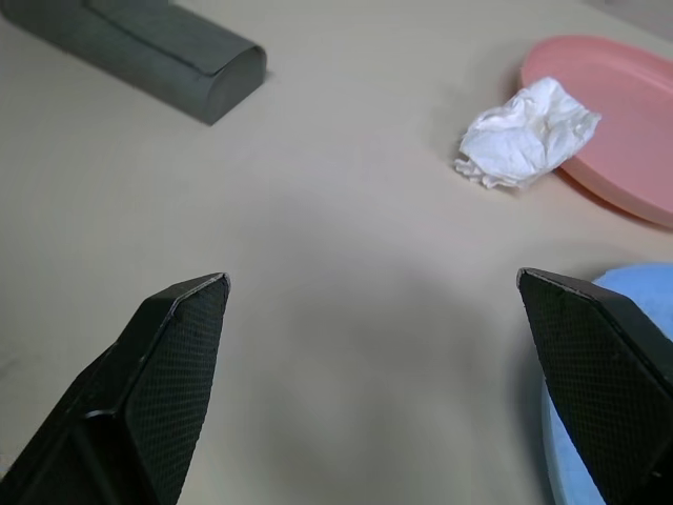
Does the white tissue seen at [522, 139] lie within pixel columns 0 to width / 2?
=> No
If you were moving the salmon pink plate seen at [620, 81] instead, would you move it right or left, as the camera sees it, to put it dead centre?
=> Left
